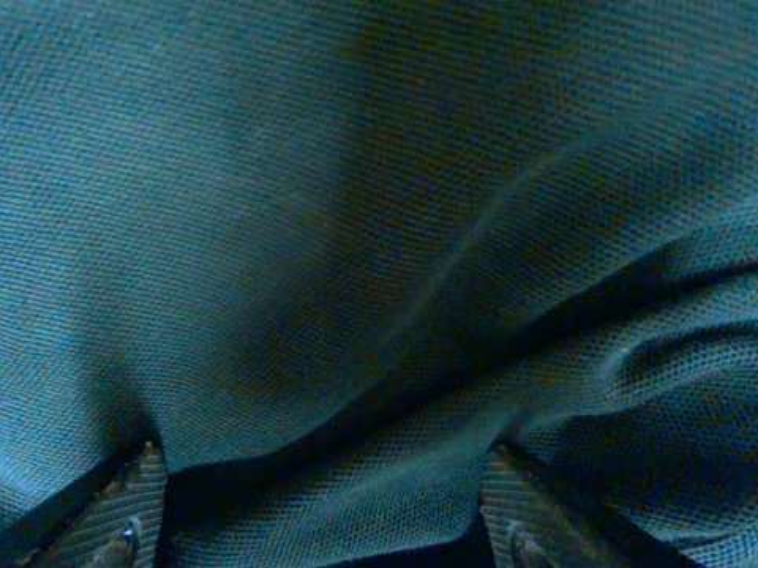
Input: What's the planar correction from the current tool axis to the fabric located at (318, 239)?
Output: Move 0.1 centimetres left and 4.3 centimetres up.
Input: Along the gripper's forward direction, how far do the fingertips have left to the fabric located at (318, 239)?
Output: Estimated 0.7 centimetres.
